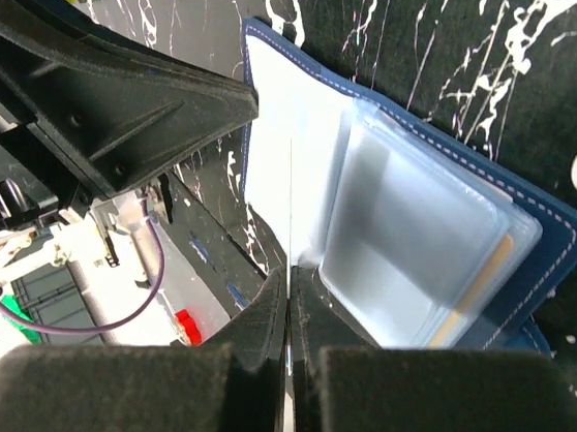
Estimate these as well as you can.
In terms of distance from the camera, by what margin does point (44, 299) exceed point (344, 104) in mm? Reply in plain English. 2476 millimetres farther.
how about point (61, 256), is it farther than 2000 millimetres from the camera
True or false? false
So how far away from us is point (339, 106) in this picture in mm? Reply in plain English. Roughly 145 millimetres.
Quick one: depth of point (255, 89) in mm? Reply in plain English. Point (255, 89) sits about 190 millimetres away.
